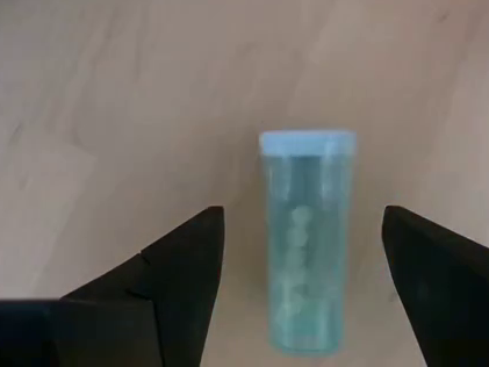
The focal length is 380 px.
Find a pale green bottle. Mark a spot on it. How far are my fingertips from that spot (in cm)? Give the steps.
Where the fingertips would meet: at (301, 228), depth ≈ 11.0 cm
Pale green bottle: at (304, 239), depth ≈ 12.5 cm
Forward = object depth − fingertip depth = 12.5 − 11.0 = 1.5 cm
Right of the fingertips ≈ 0.2 cm
Down from the fingertips ≈ 0.7 cm
Straight-line distance = √(forward² + right² + down²) = √(1.5² + 0.2² + 0.7²) = 1.7 cm
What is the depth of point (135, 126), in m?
0.126
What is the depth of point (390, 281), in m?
0.133
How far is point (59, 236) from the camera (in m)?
0.131
